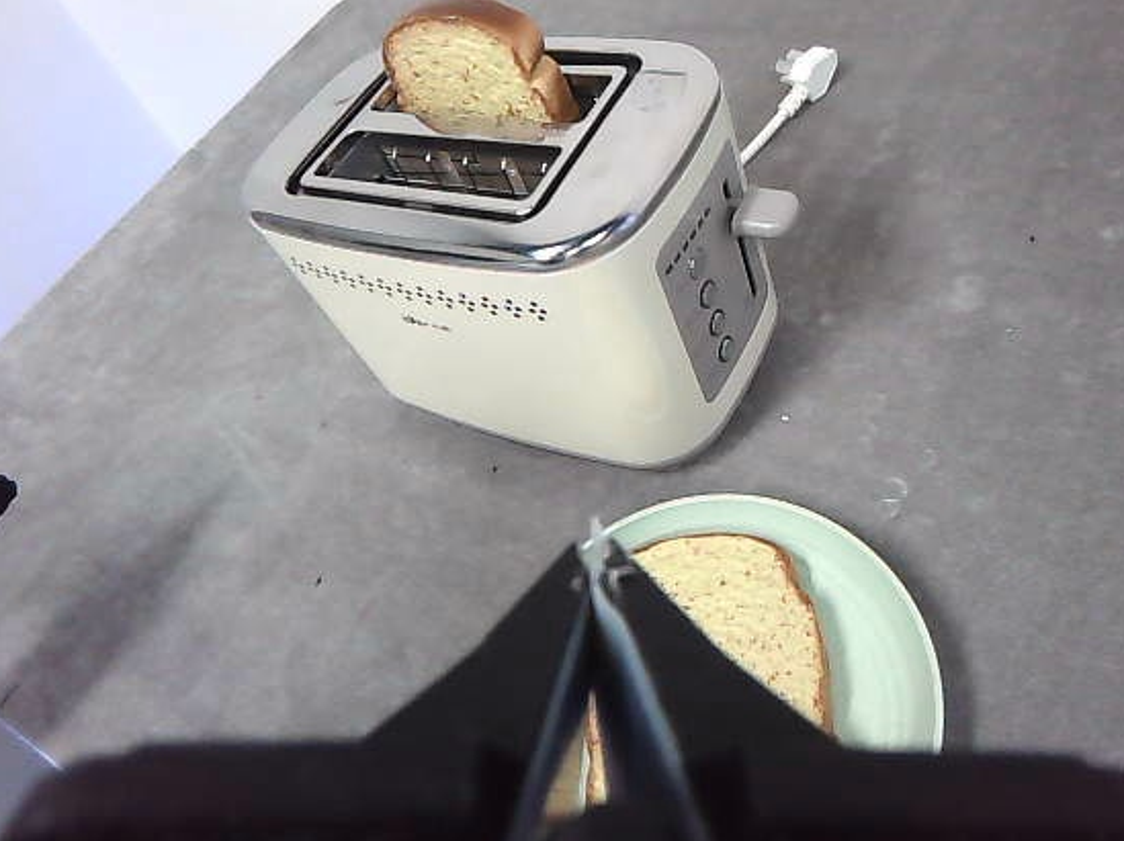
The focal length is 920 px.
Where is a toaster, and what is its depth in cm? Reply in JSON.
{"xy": [553, 287], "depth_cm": 39.7}
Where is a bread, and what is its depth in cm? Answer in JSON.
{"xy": [463, 58], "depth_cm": 45.9}
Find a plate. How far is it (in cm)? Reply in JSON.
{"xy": [887, 686], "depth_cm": 40.5}
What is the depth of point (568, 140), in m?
0.426
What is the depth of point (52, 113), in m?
1.406
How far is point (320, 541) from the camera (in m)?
0.568
